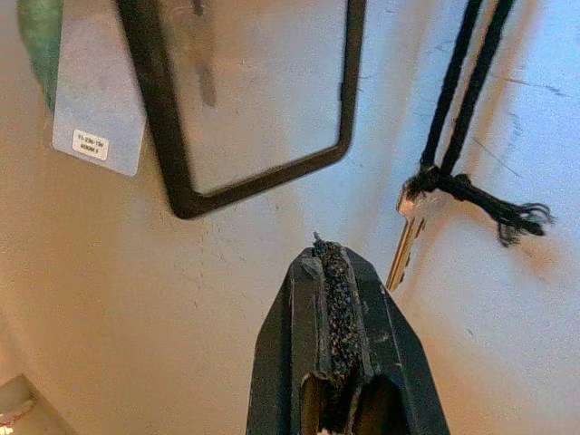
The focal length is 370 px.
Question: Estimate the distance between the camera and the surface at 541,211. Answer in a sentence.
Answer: The surface at 541,211 sits 118 mm from the camera.

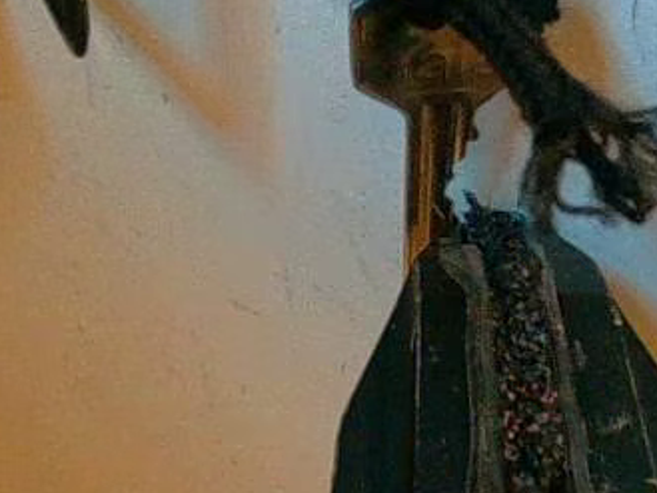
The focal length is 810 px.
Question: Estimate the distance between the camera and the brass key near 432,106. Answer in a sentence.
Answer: The brass key near 432,106 sits 98 mm from the camera.

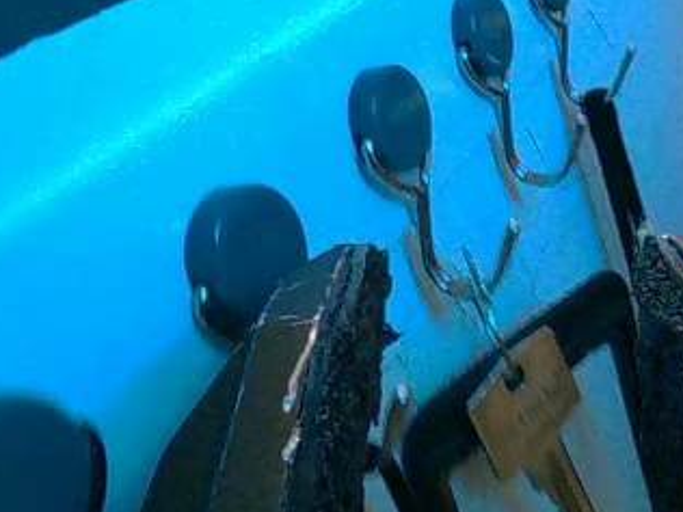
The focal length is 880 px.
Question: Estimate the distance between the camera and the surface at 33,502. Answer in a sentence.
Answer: The surface at 33,502 sits 96 mm from the camera.

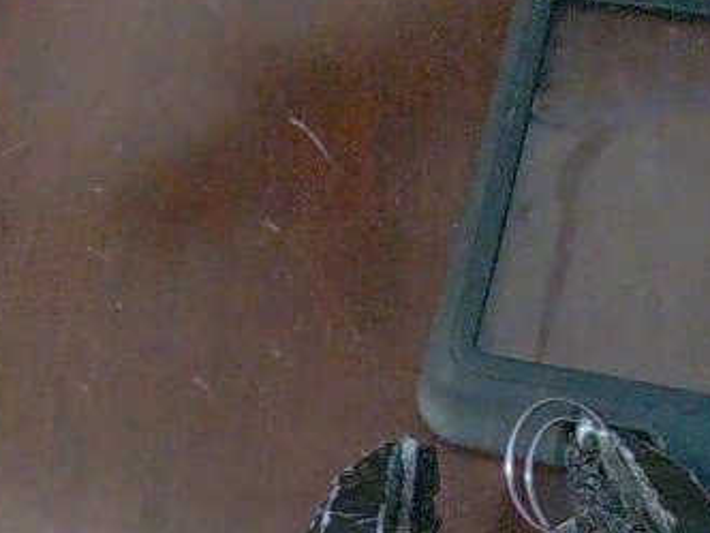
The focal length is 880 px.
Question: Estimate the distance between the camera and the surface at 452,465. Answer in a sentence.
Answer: The surface at 452,465 sits 136 mm from the camera.

